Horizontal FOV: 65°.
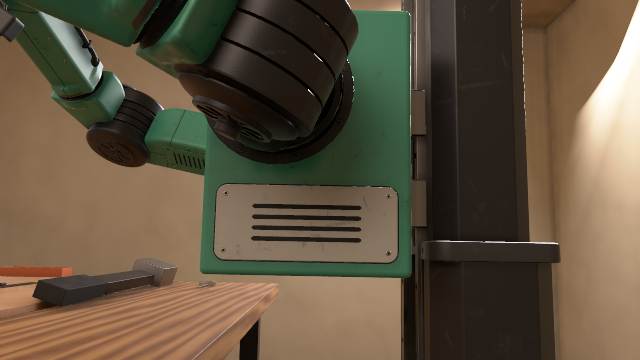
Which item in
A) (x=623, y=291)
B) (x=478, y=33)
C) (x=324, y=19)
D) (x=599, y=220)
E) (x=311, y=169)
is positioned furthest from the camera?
(x=599, y=220)

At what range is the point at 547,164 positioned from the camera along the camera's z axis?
3.749m

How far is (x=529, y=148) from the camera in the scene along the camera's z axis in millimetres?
3765

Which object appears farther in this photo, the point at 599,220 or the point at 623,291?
the point at 599,220

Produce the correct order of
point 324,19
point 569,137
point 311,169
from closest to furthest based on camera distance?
point 324,19
point 311,169
point 569,137

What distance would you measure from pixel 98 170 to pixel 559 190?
11.159ft

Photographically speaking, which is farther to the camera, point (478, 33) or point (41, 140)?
point (41, 140)

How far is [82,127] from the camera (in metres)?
3.782

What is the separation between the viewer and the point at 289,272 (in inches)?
14.46

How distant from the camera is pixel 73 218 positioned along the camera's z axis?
3.689m

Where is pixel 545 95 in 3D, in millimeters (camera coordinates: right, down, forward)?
(1723, -646, 3820)

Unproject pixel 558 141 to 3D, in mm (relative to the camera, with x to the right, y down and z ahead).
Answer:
(1748, -282, 3663)

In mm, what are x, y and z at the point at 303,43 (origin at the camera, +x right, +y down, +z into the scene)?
(-9, -75, 274)

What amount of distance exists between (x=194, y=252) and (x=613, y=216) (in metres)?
2.763

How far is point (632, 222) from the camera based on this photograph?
9.109 ft

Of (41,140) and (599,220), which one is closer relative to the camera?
(599,220)

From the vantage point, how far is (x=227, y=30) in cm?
26.7

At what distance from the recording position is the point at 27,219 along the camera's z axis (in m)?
3.688

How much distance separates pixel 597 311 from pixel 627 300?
33.0 cm

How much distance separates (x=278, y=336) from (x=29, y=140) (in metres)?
2.372

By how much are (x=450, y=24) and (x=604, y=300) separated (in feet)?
10.412

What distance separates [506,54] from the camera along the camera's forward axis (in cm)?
43.3

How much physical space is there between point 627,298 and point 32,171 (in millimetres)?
4051
